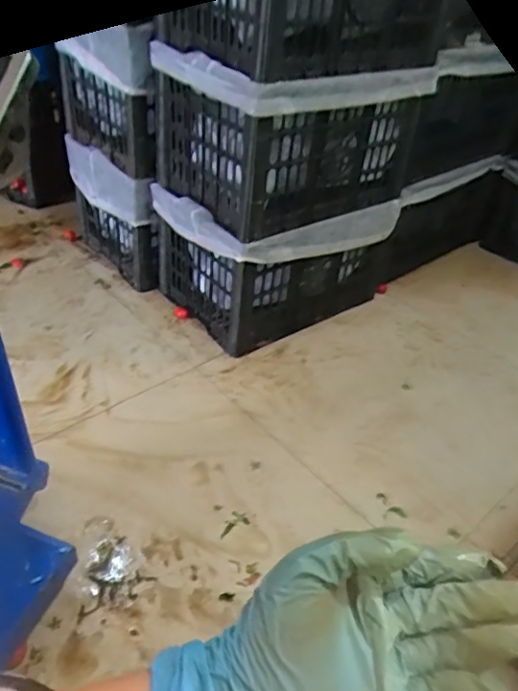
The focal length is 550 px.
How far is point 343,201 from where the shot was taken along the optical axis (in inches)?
46.58

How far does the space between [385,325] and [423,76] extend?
1.775 ft

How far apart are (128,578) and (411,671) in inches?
23.51

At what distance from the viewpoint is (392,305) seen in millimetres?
1394

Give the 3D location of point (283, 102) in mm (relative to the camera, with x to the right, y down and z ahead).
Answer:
(39, -392, 885)

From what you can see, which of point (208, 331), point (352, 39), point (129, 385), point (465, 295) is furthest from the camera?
point (465, 295)

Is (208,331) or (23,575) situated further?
(208,331)

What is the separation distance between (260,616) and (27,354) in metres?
1.035

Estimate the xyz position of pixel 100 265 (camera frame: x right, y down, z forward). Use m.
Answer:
(-0.417, -0.210, 1.441)

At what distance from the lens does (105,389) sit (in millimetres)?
1084

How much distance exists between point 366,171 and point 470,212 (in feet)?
2.166

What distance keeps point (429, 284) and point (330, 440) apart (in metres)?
0.677

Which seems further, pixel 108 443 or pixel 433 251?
pixel 433 251

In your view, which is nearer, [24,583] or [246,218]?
[24,583]

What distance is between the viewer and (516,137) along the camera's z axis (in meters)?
1.606

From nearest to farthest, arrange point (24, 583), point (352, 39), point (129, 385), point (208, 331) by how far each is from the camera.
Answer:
point (24, 583) → point (352, 39) → point (129, 385) → point (208, 331)

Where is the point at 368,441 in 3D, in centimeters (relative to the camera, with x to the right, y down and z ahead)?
(21.0, 18.4, 105.0)

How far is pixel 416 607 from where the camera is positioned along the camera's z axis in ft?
0.924

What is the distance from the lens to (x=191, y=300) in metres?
1.294

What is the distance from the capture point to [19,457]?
2.582ft

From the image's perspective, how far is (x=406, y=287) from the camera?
1.485m

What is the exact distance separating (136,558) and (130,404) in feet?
1.100

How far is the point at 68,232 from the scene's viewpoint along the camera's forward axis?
1.601 metres
